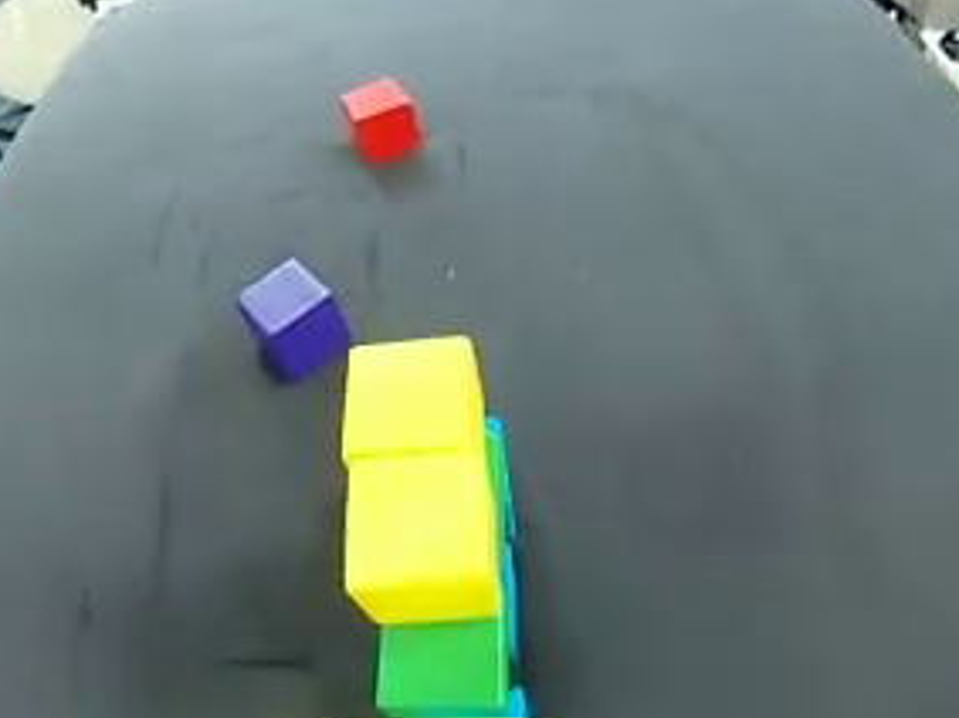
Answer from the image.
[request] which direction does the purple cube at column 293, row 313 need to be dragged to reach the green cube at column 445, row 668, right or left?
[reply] right
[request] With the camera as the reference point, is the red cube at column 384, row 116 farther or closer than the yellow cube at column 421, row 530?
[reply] farther
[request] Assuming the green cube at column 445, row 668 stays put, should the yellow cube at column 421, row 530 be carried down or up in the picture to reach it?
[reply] down
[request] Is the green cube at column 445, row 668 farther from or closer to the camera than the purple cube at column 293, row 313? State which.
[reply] closer
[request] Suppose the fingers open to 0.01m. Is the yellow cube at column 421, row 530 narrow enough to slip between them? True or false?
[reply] False.
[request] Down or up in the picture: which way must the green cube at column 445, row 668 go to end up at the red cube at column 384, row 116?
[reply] up
